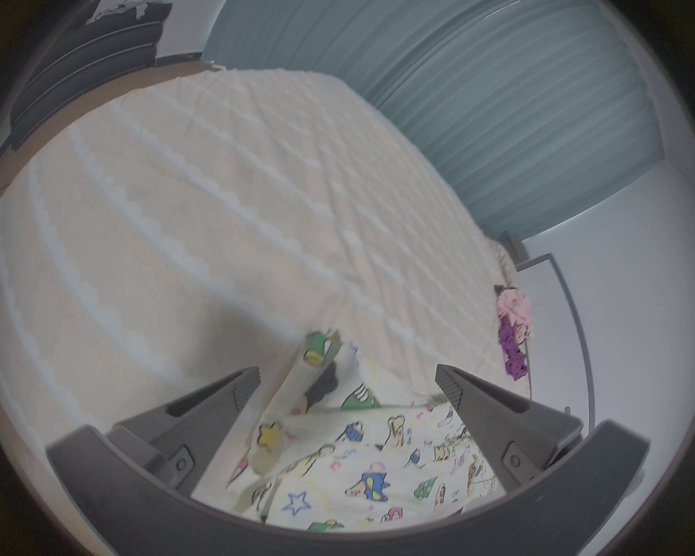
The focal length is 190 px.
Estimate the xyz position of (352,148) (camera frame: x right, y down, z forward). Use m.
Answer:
(0.013, -0.298, 0.383)

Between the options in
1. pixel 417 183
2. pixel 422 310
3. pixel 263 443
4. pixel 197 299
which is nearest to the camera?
pixel 263 443

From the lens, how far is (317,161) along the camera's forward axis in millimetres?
278

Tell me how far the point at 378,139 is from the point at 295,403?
70.1 centimetres

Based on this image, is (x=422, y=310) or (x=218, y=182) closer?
(x=218, y=182)

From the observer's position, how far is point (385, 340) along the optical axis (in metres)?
0.22

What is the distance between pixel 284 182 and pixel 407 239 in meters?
0.25

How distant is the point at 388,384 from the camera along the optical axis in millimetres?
178

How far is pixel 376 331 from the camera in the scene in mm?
219

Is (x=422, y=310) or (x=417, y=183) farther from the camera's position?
(x=417, y=183)

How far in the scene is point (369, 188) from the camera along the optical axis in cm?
34.6

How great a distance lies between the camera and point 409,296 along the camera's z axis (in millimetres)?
291

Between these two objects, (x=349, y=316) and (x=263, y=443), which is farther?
(x=349, y=316)

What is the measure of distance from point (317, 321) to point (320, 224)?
0.12 meters

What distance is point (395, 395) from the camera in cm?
17.8

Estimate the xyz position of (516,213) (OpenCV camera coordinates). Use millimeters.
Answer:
(1511, -576, 1271)

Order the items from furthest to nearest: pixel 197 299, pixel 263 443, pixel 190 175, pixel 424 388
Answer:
1. pixel 424 388
2. pixel 190 175
3. pixel 197 299
4. pixel 263 443

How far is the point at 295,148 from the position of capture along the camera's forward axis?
26.0cm

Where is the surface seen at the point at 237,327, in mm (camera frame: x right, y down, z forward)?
(-87, 39, 136)

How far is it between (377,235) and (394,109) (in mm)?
1254

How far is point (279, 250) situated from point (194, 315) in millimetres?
100

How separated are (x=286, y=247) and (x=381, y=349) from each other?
15.8cm

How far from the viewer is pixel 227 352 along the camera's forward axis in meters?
0.12
